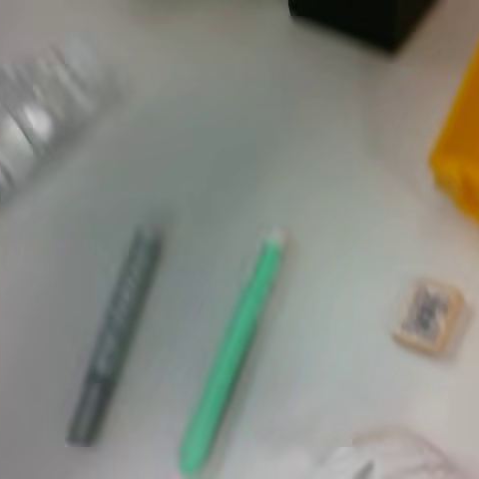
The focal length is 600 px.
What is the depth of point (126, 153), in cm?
36.0
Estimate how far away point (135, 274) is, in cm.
31.7
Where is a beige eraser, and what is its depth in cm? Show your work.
Position in the image: (428, 323)
Edge pixels: (416, 349), (445, 284)
Size in the image = sqrt((445 - 416)**2 + (349 - 284)**2) = 71 px
Physical size ~ 3.5 cm
Distance = focal length * physical size / size in the image = 600 * 3.5 / 71 = 29.6 cm
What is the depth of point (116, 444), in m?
0.296
